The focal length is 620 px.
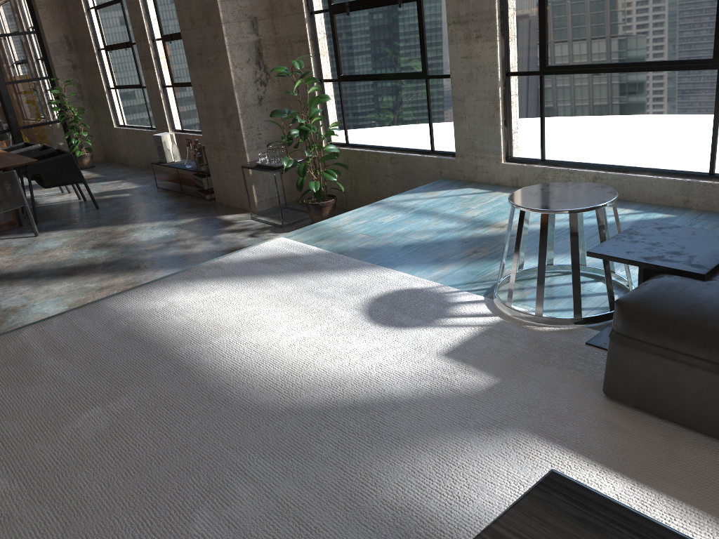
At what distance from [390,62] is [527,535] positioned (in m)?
4.77

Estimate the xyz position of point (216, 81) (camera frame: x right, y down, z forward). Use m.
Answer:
(-1.48, -1.95, 6.44)

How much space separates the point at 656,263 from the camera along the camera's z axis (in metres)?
2.10

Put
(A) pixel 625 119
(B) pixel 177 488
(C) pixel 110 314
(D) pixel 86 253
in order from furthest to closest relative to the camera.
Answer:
(D) pixel 86 253 > (A) pixel 625 119 > (C) pixel 110 314 > (B) pixel 177 488

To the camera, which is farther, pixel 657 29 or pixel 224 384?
pixel 657 29

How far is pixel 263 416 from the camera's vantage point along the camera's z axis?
2.23 metres

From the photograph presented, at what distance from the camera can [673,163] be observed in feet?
12.5

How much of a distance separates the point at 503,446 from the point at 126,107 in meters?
9.89

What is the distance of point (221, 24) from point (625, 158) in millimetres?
3998

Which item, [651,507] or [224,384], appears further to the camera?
[224,384]

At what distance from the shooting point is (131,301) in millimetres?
3433

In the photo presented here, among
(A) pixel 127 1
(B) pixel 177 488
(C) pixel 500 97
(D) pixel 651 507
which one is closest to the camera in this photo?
(D) pixel 651 507

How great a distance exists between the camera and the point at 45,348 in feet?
9.83

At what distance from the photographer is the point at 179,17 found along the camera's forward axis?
6595 millimetres

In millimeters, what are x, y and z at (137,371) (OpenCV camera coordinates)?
(-944, 434, 2645)

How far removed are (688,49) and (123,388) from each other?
3.48 metres

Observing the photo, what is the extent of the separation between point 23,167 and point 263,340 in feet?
21.2

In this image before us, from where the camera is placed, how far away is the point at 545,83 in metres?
4.31

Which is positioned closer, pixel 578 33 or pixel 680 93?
pixel 680 93

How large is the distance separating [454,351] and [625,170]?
228 cm

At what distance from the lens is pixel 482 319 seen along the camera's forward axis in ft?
8.94

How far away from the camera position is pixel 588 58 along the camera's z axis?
4.02 meters

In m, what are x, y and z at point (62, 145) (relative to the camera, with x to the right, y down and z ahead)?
(-5.42, -2.26, 11.37)
